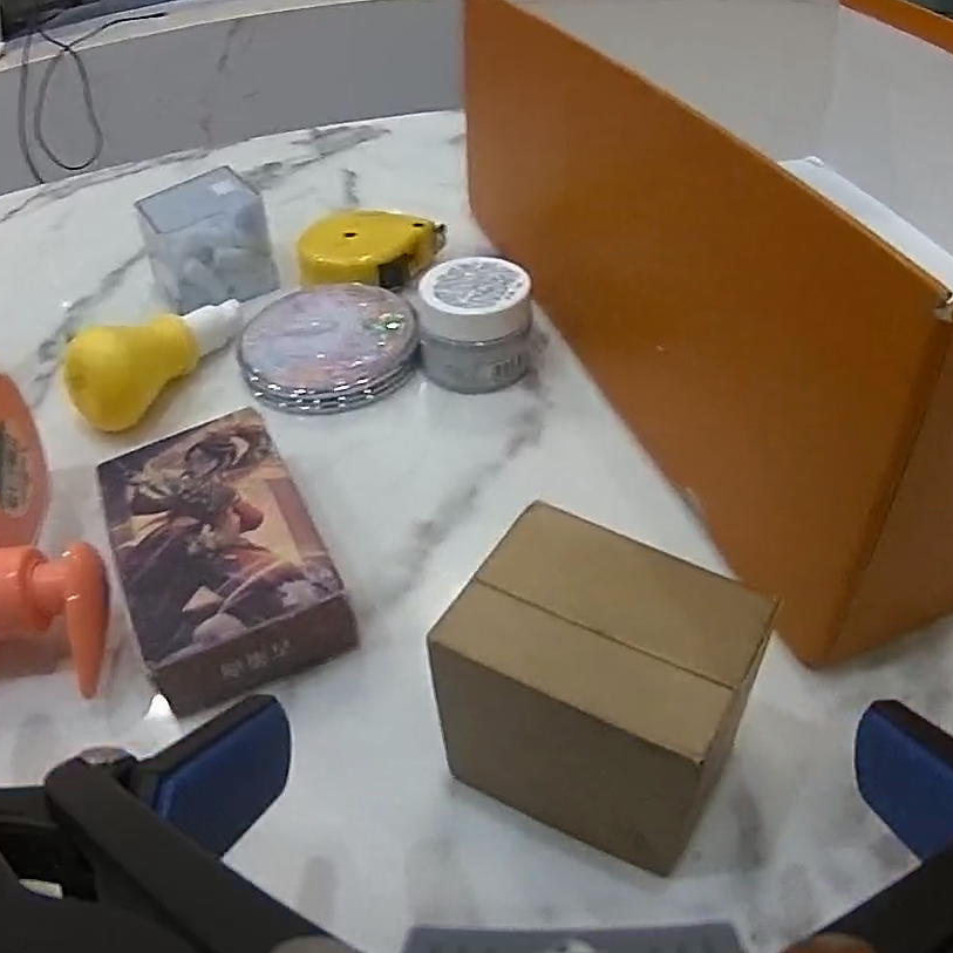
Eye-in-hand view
Which way should I slide the picture under the crop box to centre the picture-printed card box at (219, 551), right or left?
[A] right
[B] left
-> [A] right
Would making a life-size cutout of the yellow tape measure as large as the large orange box at (826, 320) really is require scaling it up?
[A] no
[B] yes
-> [B] yes
Is the statement that the yellow tape measure outsizes the large orange box at (826, 320) in real life untrue?
[A] no
[B] yes
-> [B] yes
Sliding the camera sideways to get the picture-printed card box at (219, 551) out of the shot quickest, which way should it move, right or left?
[A] left
[B] right
-> [B] right
